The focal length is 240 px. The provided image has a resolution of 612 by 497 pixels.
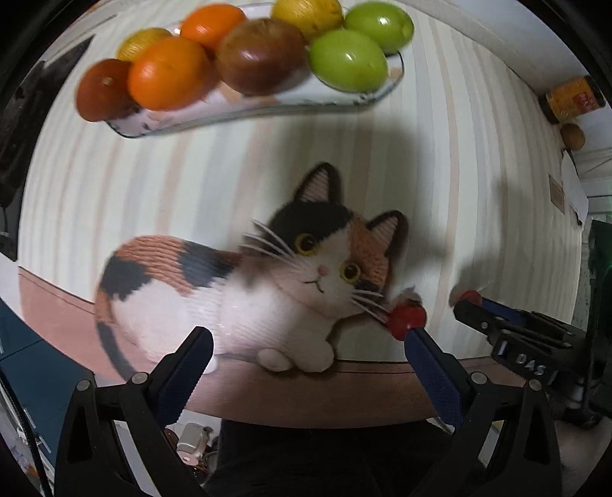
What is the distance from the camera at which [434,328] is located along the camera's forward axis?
7.30 inches

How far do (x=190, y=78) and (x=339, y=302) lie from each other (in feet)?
0.660

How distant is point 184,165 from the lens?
0.156 metres

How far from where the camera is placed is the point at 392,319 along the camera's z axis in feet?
0.544

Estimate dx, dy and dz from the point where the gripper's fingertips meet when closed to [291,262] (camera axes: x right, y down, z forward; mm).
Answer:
(-11, -33, 39)

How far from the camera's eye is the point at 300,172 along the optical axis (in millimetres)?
166

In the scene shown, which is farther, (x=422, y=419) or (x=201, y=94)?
(x=422, y=419)

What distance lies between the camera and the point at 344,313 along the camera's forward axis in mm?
176

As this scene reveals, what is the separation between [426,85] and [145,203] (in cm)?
29.1

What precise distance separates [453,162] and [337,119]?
4.58 inches

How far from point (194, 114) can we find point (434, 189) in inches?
8.24

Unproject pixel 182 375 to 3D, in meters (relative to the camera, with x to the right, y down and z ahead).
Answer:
(-0.048, 0.044, 0.072)

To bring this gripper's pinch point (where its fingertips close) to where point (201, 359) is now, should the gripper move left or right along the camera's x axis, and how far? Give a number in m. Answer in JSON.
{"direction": "left", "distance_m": 0.046}

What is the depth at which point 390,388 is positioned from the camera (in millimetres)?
186

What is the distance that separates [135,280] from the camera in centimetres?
15.8

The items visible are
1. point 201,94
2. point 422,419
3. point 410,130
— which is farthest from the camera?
point 422,419

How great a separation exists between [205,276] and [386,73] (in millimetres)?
203

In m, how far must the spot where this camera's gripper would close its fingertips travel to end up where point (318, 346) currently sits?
0.057

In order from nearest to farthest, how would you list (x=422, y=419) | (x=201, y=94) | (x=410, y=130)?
(x=201, y=94) → (x=410, y=130) → (x=422, y=419)

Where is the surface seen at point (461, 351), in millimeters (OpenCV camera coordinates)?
(159, 95, 192)

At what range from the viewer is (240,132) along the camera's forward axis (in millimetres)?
159

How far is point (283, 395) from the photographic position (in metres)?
0.176

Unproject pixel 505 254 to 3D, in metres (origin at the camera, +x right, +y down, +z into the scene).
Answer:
(0.219, -0.006, 0.191)

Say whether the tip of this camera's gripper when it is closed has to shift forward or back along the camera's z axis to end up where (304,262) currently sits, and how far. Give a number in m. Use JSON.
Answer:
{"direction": "forward", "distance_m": 0.040}

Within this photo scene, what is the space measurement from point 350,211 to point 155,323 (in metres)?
0.183

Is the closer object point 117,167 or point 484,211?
point 117,167
